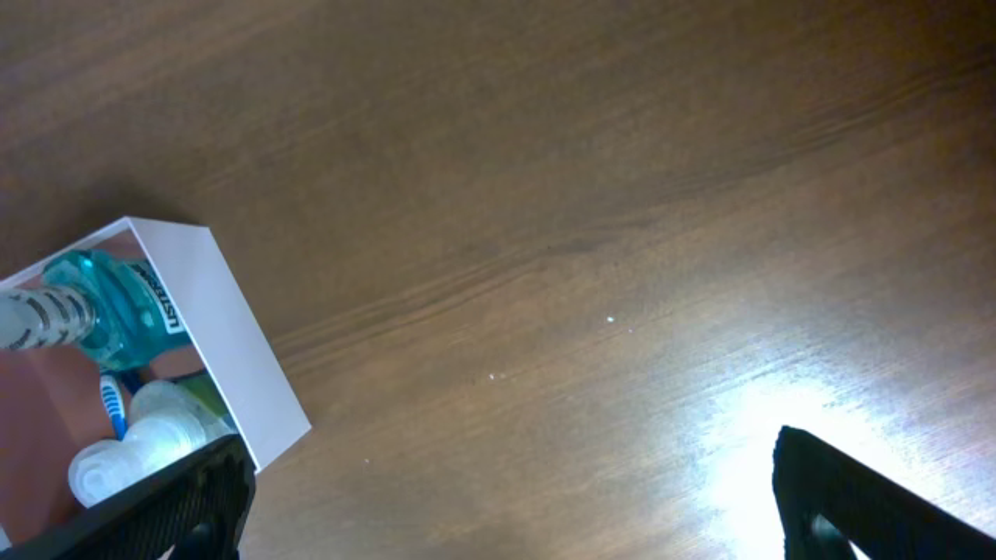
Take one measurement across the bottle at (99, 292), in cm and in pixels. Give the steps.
Real size ~ 6.1 cm
Edge pixels: (87, 354), (108, 253)
Size in the image = sqrt((108 - 87)**2 + (354 - 253)**2) = 103 px
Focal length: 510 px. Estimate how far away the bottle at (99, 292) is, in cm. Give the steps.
Depth = focal length * real size / size in the image = 510 * 6.1 / 103 = 30.2 cm
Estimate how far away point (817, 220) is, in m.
0.410
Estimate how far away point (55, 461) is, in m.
0.411
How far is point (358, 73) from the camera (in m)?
0.416
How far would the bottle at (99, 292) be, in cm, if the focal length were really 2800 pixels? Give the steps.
Depth = focal length * real size / size in the image = 2800 * 6.1 / 103 = 165.8 cm
